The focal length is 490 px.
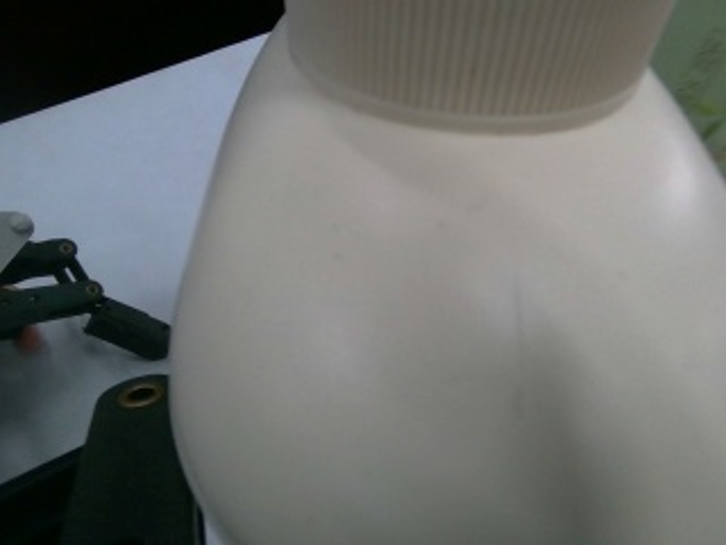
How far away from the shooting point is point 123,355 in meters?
0.258

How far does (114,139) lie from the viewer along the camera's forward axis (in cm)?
36.1

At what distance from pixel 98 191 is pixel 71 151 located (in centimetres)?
5.3

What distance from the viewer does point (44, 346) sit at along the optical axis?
0.261 metres

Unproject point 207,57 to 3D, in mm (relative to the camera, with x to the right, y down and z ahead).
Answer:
(-134, -185, 427)

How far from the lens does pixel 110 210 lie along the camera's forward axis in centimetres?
32.0

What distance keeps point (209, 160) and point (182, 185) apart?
2.8 cm

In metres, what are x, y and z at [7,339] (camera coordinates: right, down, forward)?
(-0.173, 0.033, 0.242)

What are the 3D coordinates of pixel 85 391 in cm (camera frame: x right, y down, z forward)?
(-13.8, 5.9, 24.6)

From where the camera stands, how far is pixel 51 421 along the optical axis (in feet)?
0.778

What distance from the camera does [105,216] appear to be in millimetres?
316

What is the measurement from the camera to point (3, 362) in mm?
256

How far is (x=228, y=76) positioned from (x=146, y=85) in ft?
0.215

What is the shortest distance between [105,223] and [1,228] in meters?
0.163

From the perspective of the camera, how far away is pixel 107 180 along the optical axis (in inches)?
13.25

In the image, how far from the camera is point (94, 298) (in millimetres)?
226
